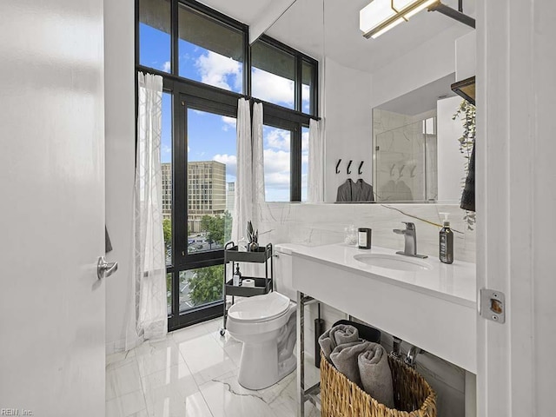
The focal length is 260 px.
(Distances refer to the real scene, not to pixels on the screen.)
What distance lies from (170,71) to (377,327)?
247 centimetres

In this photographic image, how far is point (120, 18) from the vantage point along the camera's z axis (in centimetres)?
195

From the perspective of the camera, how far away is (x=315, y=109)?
7.04 feet

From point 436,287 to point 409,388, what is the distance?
0.57 metres

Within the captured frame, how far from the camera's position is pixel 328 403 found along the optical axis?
114cm

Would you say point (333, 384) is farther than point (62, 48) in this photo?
Yes

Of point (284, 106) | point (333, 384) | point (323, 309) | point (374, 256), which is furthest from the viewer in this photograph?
point (284, 106)

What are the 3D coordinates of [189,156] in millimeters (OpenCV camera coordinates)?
(-818, -479, 2375)

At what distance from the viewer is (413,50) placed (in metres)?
1.38

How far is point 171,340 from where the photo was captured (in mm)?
2137

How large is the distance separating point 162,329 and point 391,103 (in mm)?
2378

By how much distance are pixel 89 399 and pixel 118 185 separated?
5.21ft

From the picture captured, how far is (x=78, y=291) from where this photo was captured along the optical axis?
635mm

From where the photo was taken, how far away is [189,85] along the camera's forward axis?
2.33 m

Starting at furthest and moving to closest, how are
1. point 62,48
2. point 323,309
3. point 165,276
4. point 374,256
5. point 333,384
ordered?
1. point 165,276
2. point 323,309
3. point 374,256
4. point 333,384
5. point 62,48

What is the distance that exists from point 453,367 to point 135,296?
6.86 feet

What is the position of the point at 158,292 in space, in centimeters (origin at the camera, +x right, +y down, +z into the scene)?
(-97, 68, 209)

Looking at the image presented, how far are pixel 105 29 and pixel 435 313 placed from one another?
2620 millimetres

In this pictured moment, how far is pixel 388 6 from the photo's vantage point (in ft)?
4.76

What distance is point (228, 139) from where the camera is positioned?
8.48 ft

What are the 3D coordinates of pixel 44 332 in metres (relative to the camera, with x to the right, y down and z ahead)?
(-0.41, 0.22, 0.46)

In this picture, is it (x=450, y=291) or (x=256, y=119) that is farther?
(x=256, y=119)

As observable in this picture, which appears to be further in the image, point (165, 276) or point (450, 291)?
point (165, 276)
